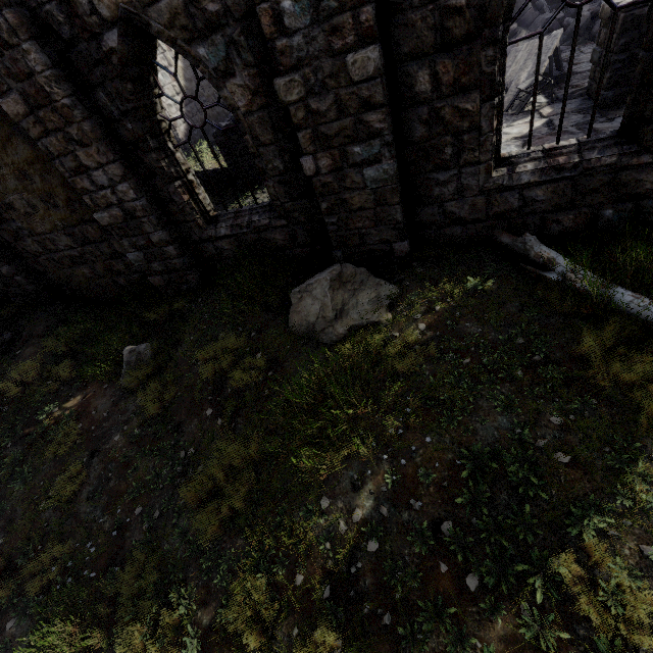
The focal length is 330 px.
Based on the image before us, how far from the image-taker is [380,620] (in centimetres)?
283

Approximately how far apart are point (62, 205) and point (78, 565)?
22.2ft

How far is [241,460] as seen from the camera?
4141 millimetres

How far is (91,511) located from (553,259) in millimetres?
7811

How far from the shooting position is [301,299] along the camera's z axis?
17.9ft

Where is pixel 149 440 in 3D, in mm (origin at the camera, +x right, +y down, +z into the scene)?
(-3029, 1946, 5586)

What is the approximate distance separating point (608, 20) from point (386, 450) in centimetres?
1025

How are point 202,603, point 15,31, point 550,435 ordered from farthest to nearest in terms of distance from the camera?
point 15,31, point 202,603, point 550,435

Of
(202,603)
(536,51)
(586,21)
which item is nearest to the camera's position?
(202,603)

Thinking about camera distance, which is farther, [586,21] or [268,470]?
[586,21]

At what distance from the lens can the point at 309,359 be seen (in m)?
5.01

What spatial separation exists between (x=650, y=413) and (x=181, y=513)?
5.47 m

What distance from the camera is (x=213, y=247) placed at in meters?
6.99

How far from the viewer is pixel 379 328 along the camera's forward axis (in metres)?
4.86

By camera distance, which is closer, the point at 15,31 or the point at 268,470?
the point at 268,470

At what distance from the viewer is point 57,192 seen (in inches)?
266

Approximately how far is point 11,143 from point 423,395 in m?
8.52

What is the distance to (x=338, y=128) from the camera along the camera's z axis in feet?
14.7

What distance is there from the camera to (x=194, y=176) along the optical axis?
6.53 m

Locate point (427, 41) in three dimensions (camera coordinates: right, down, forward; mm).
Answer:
(1201, -3408, 3902)

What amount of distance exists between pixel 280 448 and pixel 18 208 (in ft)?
26.9

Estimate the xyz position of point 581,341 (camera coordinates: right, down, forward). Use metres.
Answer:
(2.99, 0.17, 3.84)

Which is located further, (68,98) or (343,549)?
(68,98)
